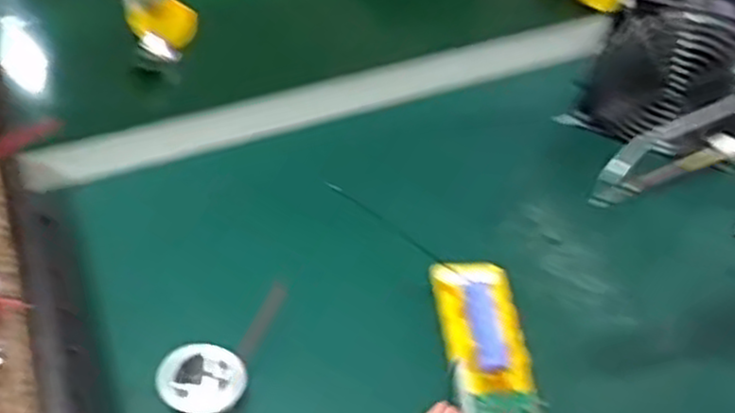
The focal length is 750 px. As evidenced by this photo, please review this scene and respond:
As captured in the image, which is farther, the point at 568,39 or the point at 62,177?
the point at 568,39

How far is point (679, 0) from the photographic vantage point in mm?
544

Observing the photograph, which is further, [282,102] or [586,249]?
[282,102]

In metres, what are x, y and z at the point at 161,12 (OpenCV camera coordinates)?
(-0.194, -0.181, 0.693)

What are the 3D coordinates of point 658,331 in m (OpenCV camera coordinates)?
(0.183, 0.080, 0.505)

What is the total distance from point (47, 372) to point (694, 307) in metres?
0.41

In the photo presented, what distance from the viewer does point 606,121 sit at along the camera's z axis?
61.6cm

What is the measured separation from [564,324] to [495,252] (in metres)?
0.07

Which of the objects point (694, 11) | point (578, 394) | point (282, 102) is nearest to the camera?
point (578, 394)

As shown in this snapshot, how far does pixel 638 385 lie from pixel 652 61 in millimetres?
232

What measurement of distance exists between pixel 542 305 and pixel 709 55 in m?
0.21

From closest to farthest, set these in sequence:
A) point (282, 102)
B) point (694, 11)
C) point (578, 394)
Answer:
point (578, 394) < point (694, 11) < point (282, 102)

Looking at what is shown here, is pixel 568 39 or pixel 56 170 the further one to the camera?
pixel 568 39

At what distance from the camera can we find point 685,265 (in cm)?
54.3

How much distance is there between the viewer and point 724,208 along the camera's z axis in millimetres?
568

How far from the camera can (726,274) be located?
540 millimetres

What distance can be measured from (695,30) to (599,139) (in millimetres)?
107

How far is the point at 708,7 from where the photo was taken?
543mm

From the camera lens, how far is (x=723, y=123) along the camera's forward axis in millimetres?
382

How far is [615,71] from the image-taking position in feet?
1.91

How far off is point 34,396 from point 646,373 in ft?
1.21

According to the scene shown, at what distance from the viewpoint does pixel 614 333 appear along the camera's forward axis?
0.50 m

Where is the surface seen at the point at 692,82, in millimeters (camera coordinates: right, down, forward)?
(226, -87, 569)
